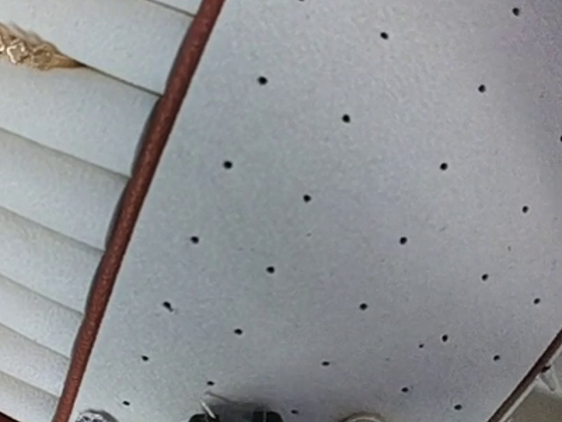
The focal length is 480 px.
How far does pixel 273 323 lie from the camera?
87mm

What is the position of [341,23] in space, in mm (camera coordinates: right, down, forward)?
(10, -28, 69)

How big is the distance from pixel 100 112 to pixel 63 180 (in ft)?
0.05

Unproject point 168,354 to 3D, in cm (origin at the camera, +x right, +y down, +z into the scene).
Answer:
(-2.1, 2.8, 8.9)

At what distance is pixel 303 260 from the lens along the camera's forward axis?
82 mm

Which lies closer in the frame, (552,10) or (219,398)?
(552,10)

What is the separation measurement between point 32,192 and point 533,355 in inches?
4.13

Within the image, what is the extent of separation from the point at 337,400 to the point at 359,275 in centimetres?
2.9

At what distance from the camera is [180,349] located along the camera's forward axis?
8.9 centimetres

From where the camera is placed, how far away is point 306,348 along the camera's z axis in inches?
3.50

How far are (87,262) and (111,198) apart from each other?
0.01 metres

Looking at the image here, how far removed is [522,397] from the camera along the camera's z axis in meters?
0.10

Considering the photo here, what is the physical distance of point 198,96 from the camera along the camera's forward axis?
7.3cm

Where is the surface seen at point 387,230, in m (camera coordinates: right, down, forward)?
(0.018, 0.003, 0.081)

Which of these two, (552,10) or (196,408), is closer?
(552,10)

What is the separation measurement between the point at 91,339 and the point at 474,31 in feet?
0.29

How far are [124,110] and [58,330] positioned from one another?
4.8 centimetres

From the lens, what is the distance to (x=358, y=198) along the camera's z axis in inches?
3.09

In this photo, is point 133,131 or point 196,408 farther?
point 196,408

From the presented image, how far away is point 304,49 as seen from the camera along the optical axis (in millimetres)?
70

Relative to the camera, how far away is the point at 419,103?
7.3 centimetres
